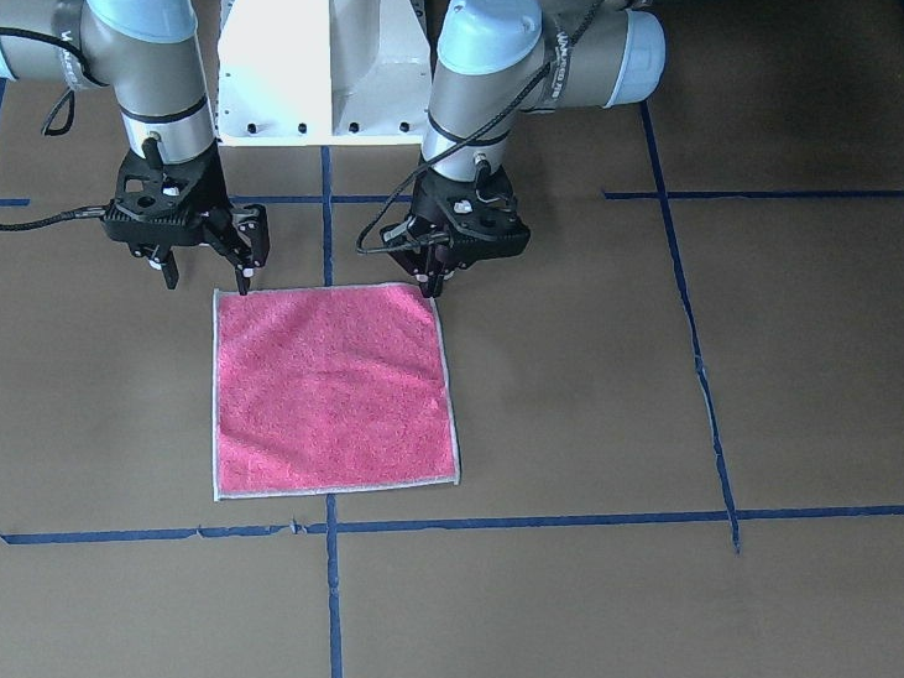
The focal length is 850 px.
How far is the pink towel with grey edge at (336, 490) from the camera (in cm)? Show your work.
Opposite edges: (213, 495), (458, 485)
Actual size ≈ 24.3 cm
Size in the image = √((458 − 213)² + (495 − 485)²) = 245 px
Depth = focal length × actual size / size in the image = 850 × 24.3 / 245 = 84.3 cm
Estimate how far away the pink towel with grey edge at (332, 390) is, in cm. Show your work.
Opposite edges: (212, 395), (452, 386)
Actual size ≈ 25.0 cm
Size in the image = √((452 − 212)² + (395 − 386)²) = 240 px
Depth = focal length × actual size / size in the image = 850 × 25.0 / 240 = 88.5 cm
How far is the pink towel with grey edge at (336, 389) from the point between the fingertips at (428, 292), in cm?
15.5
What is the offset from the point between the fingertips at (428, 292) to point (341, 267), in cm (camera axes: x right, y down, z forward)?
-9.7, -3.1, 1.8
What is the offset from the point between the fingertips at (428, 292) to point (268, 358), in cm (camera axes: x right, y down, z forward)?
-17.1, 7.5, -3.9
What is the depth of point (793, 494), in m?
0.874
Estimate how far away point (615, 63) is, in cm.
70.7
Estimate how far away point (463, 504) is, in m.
0.851
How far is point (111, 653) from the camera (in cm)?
78.0
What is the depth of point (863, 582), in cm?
83.8
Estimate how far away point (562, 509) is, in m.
0.850
